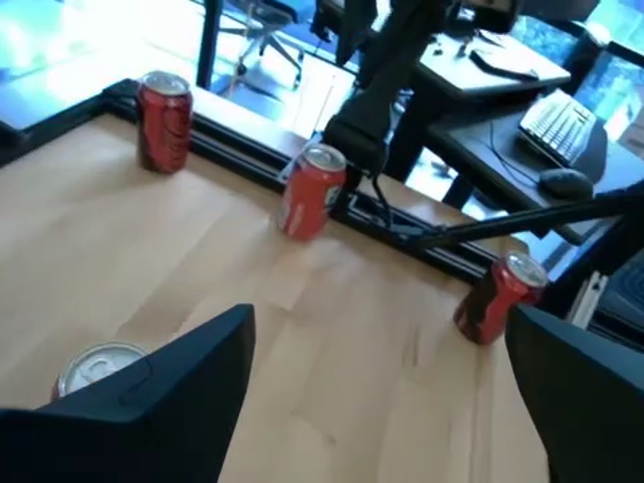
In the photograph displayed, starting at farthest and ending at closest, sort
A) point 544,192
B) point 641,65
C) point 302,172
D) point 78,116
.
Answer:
point 641,65 > point 544,192 > point 78,116 > point 302,172

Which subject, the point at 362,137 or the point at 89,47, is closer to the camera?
the point at 362,137

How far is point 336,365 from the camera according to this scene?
1.561 feet

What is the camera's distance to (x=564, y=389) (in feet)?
0.261

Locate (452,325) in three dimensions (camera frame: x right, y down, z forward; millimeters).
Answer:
(176, 113, 575)

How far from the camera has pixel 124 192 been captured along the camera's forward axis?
55.8 centimetres

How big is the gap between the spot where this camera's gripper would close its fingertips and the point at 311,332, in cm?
39.8

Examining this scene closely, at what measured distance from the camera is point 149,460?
0.061m

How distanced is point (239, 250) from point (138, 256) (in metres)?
0.117

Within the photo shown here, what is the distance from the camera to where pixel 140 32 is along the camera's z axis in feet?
8.972

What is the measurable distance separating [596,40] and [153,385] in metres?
2.662

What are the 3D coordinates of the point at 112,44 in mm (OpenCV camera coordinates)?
(-1204, -1127, 2524)

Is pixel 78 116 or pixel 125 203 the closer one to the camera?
pixel 125 203

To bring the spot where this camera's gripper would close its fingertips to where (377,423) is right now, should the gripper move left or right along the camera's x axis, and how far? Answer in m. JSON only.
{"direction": "right", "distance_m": 0.043}

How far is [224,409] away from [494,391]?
20.08 inches

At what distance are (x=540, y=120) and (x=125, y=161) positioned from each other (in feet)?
2.779

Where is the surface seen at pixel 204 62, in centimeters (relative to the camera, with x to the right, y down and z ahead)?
(-61.2, -93.5, 229.0)

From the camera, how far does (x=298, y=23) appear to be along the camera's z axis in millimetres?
2875

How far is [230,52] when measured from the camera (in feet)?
9.460

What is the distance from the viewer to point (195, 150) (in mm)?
659

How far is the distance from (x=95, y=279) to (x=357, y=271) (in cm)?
31.3

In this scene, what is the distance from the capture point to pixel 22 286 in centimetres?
42.9

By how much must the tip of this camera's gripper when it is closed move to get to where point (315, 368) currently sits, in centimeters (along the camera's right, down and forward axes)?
(-2.0, 11.6, 35.7)

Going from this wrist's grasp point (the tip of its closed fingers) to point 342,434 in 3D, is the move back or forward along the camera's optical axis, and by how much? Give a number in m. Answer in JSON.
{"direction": "forward", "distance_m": 0.315}

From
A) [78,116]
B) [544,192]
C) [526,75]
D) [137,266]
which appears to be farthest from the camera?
[526,75]

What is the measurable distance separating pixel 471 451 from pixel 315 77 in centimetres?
302.0
